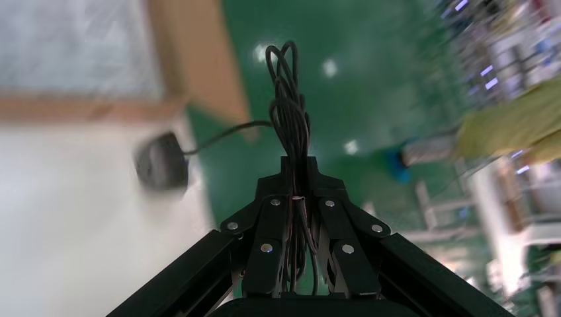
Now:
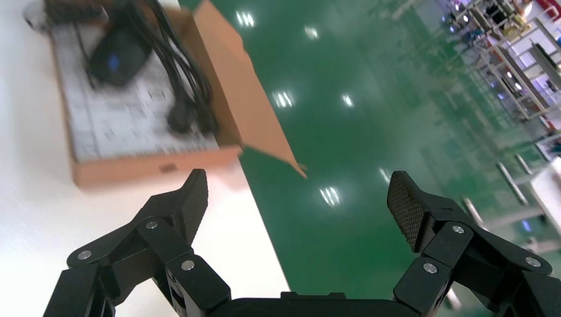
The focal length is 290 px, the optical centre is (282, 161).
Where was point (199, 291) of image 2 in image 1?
on the gripper
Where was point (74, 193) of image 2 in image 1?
out of view
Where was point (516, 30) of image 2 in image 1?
[503, 27]
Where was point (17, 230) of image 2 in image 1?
out of view
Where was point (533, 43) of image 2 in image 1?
[514, 44]
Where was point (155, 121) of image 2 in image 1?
[97, 57]
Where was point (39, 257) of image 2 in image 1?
out of view
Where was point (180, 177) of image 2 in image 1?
[119, 122]
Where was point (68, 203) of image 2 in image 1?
out of view
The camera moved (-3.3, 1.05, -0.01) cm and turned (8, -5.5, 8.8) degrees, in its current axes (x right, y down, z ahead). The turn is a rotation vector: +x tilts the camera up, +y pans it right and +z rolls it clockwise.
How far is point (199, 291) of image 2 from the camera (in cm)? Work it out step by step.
Same point in image 1: it moves with the camera, so can't triangulate
Depth ≈ 7.3 cm
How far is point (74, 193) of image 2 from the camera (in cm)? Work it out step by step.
Same point in image 1: out of view, so can't triangulate
Depth ≈ 28.4 cm
